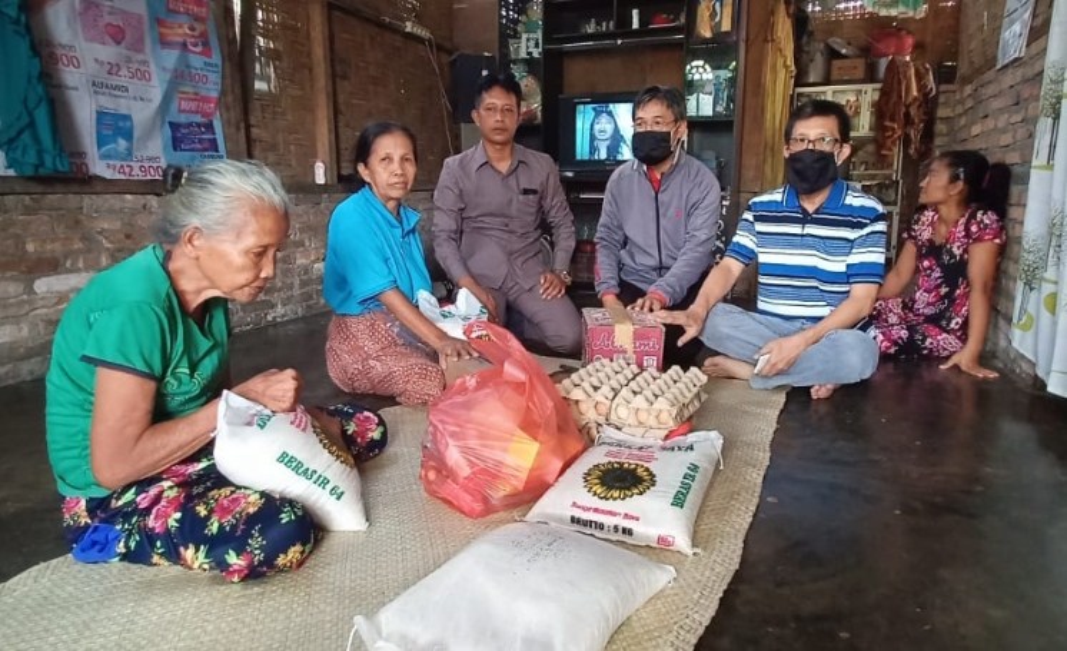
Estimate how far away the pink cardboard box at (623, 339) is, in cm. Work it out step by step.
Endpoints: (583, 338), (665, 338)
Real size ≈ 29.0 cm
Size in pixels = 665 - 583 = 82 px
Focal length ≈ 670 px
Distance from the camera = focal length * real size / size in pixels = 670 * 29.0 / 82 = 237.0 cm
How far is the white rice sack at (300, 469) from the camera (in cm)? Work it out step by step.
Endpoints: (216, 419), (362, 492)
Real size ≈ 34.9 cm
Size in pixels = sqrt((362 - 216)^2 + (492 - 419)^2) = 163 px
Distance from the camera = focal length * real size / size in pixels = 670 * 34.9 / 163 = 143.5 cm
